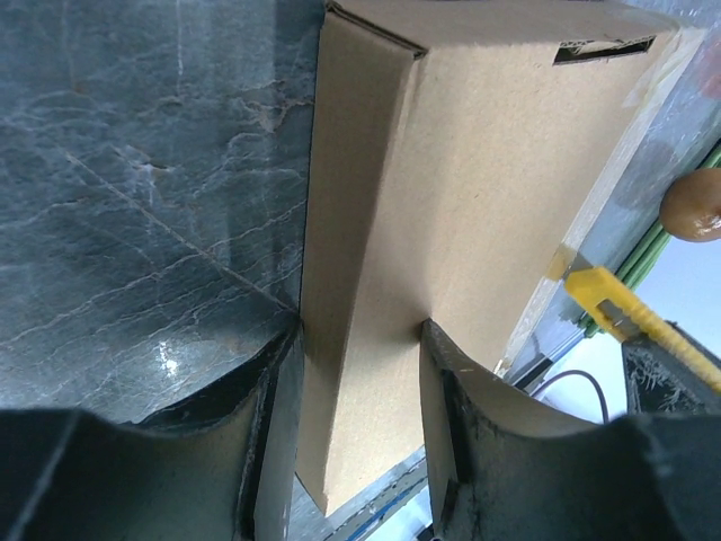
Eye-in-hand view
Is the robot's tool lined up with the brown cardboard box at (479,130), allowing 40 mm of error? (yes/no)
No
